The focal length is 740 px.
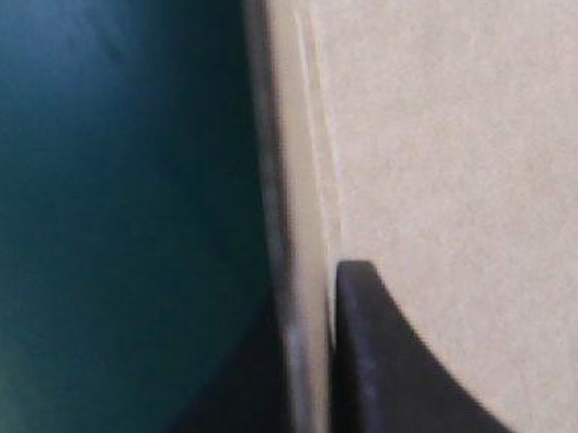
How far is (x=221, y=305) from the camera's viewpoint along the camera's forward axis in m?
0.23

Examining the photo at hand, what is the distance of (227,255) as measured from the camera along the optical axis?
0.23m

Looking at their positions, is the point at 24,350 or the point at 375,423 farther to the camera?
the point at 24,350

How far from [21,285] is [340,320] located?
141mm

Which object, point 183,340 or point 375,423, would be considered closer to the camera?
point 375,423

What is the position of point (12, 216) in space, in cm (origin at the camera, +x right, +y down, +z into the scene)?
(-7.6, 0.0, 21.2)

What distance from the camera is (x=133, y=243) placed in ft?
0.72

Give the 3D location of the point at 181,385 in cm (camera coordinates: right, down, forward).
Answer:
(-3.2, 5.0, 23.3)

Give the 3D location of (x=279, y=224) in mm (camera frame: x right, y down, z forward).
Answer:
(-3, 2, 230)

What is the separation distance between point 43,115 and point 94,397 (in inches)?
3.27

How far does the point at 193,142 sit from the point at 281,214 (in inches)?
1.37

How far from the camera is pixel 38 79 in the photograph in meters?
0.20

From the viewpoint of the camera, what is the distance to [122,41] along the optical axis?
8.19 inches

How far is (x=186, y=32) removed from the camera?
8.34 inches

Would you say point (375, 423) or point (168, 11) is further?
point (168, 11)

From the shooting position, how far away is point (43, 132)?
20.9cm

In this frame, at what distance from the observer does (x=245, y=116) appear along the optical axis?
8.72 inches

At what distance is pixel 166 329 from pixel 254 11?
98mm

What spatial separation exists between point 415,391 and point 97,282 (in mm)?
155

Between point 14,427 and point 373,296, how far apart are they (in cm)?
15.6

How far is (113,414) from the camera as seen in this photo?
230mm
